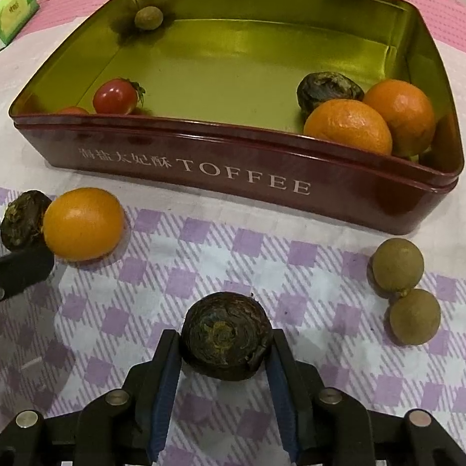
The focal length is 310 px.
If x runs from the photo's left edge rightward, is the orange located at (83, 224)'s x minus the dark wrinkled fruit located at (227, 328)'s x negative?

yes

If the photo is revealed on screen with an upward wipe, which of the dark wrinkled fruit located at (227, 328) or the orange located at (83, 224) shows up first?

the dark wrinkled fruit

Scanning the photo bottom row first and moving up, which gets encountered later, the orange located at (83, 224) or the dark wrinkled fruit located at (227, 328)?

the orange

